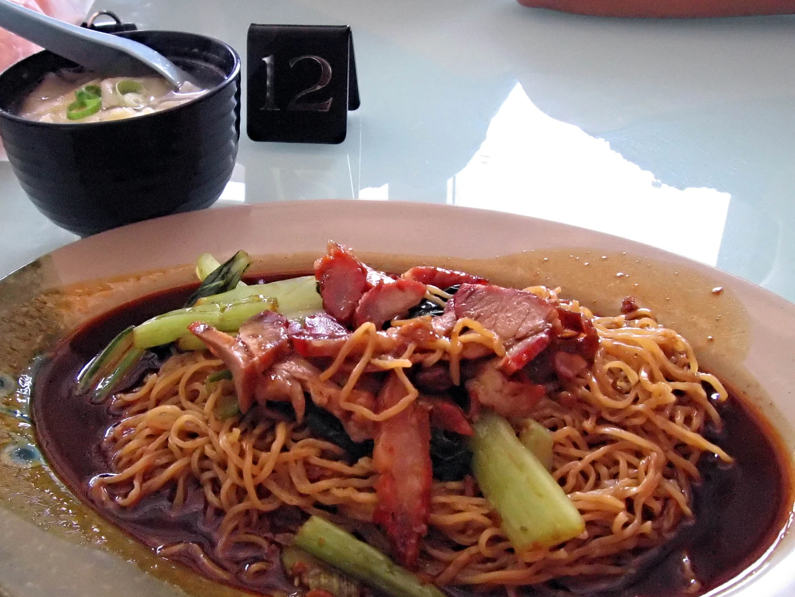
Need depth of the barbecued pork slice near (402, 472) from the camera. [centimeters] About 34.1 centimeters.
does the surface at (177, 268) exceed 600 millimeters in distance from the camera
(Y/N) N.
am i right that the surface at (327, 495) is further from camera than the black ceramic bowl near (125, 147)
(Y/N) N.
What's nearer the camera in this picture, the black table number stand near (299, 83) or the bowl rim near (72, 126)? The bowl rim.
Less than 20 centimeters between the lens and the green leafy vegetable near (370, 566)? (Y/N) N.
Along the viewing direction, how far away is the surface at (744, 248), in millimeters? About 473 millimeters.
